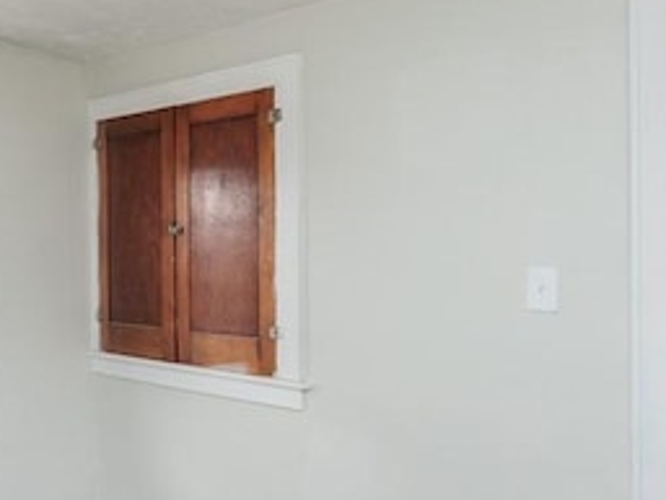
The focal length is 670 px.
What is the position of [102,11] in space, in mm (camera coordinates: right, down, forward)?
(-849, -861, 2344)

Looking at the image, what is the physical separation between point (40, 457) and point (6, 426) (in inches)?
9.4

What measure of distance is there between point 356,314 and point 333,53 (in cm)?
91

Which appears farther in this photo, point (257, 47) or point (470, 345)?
point (257, 47)

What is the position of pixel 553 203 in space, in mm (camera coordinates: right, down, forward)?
(590, -126, 2053)

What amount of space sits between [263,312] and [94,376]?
42.0 inches

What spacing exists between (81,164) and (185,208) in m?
0.67

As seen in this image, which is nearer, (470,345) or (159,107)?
(470,345)

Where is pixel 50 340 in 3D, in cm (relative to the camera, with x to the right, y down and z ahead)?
(-127, 41, 280)

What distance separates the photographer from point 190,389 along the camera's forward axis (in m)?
2.73

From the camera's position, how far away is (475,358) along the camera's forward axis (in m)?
2.15

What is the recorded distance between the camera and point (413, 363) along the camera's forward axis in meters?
2.25

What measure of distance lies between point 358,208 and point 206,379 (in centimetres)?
96

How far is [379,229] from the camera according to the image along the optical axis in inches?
90.6

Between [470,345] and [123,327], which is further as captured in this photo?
[123,327]

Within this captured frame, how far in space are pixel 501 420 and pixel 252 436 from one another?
96cm

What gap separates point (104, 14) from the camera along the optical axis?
2374 millimetres

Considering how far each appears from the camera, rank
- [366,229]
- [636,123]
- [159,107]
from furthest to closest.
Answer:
[159,107] → [366,229] → [636,123]

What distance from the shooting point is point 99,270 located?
9.73 ft

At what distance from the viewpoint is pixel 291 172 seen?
245 centimetres

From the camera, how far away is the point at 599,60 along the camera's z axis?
1998 mm

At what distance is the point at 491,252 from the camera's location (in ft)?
6.99

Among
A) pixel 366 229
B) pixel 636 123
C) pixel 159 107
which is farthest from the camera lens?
pixel 159 107
